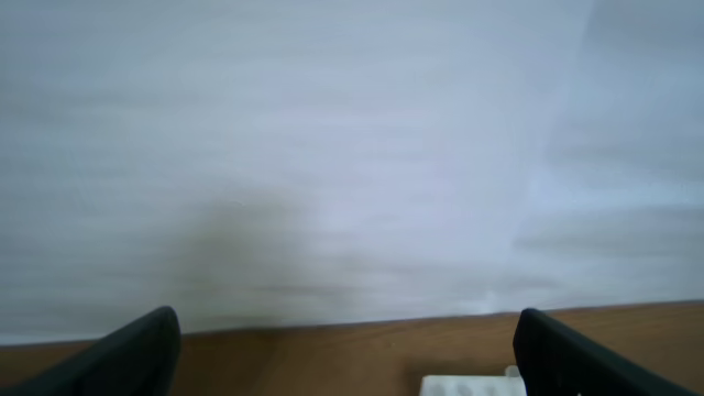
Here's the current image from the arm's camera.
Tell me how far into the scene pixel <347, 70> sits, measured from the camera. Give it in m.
I'd estimate 0.311m.
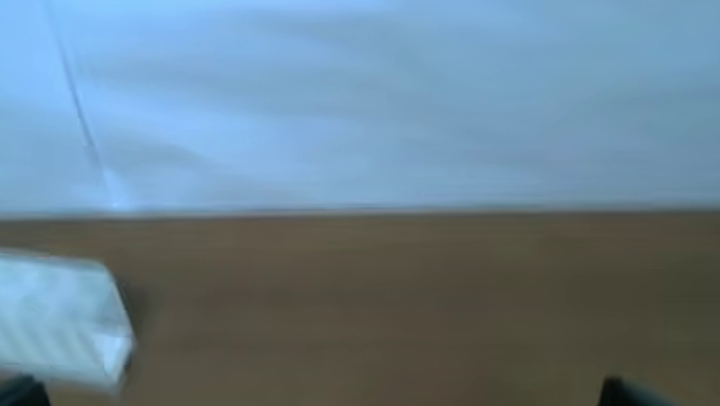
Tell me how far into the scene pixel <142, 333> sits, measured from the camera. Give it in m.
I'd estimate 0.472m.
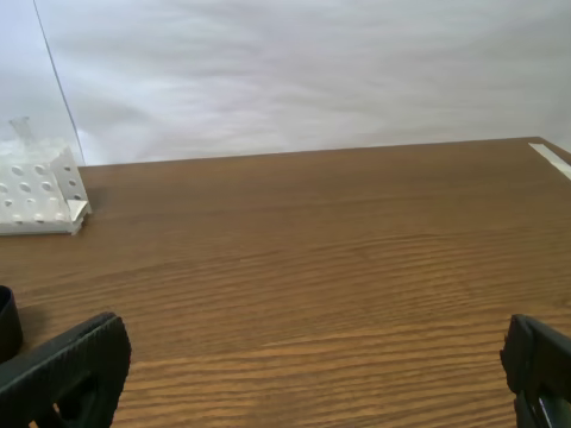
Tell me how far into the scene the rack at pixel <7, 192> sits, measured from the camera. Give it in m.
I'd estimate 0.425m.
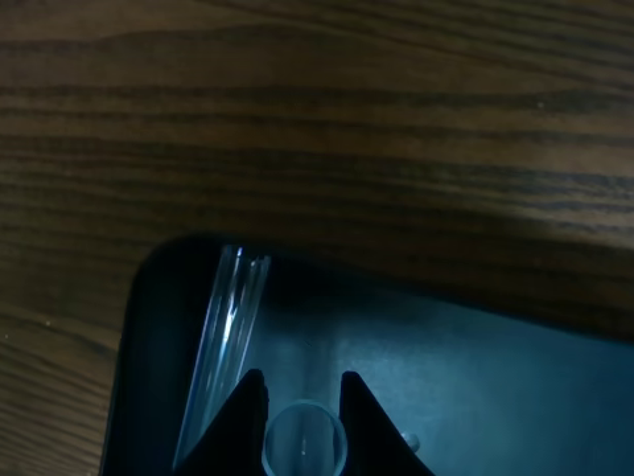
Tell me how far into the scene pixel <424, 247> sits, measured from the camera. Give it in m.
I'd estimate 0.147m.
